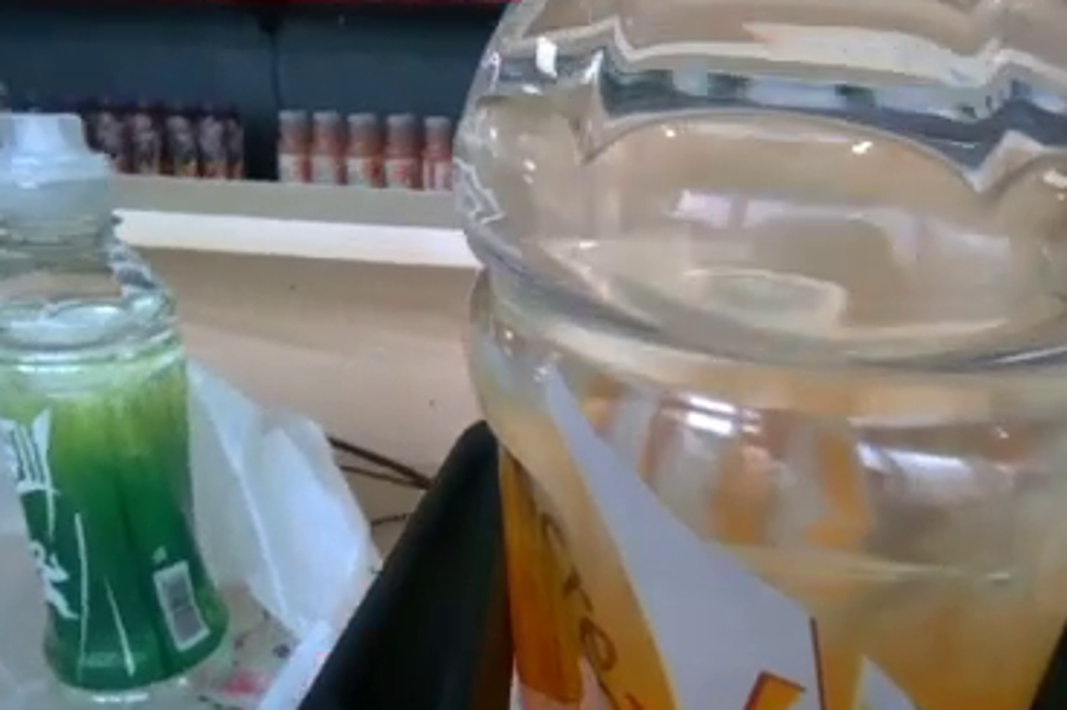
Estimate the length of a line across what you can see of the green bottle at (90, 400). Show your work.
Real span ≈ 22.1 cm
Opposite edges: (21, 113), (159, 682)
Span in pixels = √((159 − 21)² + (682 − 113)²) = 585 px
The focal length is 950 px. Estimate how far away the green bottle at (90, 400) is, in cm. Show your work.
Distance = focal length × real span ÷ span in pixels = 950 × 22.1 ÷ 585 = 35.9 cm
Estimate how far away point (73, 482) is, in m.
0.356
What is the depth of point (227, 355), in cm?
62.9
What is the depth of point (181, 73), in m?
1.901
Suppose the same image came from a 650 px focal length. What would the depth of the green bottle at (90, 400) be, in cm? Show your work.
Distance = focal length × real span ÷ span in pixels = 650 × 22.1 ÷ 585 = 24.6 cm
